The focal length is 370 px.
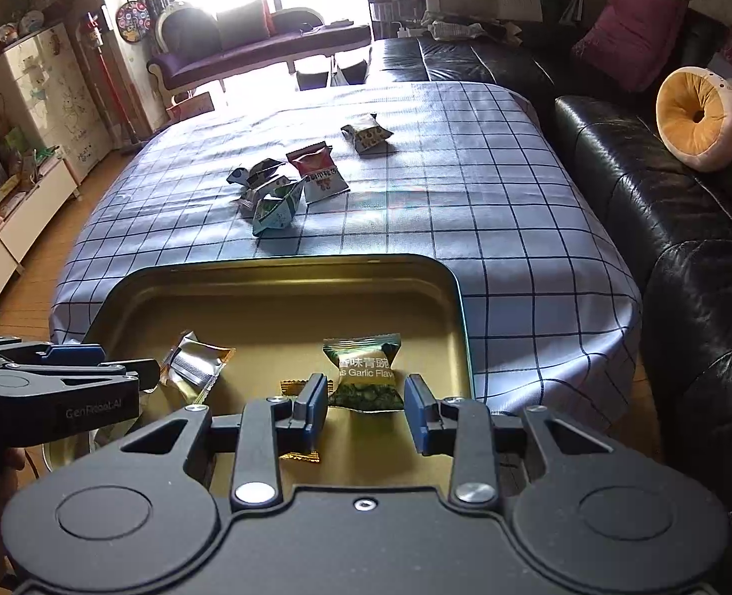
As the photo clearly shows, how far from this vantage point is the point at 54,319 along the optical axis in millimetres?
330

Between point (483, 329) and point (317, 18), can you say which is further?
point (317, 18)

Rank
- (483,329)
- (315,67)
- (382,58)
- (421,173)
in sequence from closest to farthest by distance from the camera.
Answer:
(483,329)
(421,173)
(382,58)
(315,67)

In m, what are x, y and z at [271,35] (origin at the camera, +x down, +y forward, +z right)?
(-1.984, 2.258, -0.714)

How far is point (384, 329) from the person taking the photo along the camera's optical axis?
0.890 feet

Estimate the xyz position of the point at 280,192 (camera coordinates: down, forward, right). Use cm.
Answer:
(-10.5, 35.8, -8.6)

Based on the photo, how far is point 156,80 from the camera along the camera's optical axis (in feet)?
7.04

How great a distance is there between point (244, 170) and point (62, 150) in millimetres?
2544

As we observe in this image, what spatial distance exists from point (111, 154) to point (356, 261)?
2.99m

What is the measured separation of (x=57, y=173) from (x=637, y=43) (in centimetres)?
323.9

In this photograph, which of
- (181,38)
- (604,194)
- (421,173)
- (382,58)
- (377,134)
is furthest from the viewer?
(181,38)

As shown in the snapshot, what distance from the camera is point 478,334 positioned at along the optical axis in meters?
0.28

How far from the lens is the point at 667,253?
591mm

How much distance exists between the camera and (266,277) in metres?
0.30

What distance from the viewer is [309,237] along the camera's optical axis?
0.34 metres

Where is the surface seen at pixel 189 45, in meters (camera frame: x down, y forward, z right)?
(-1.953, 2.178, -1.371)

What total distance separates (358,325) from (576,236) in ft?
0.72

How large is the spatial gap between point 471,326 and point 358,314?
0.09m

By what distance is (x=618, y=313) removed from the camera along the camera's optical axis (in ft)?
0.89

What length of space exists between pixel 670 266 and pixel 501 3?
1.94 m

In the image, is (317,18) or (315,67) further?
(317,18)

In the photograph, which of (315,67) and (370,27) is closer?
(315,67)

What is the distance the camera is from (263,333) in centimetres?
28.0
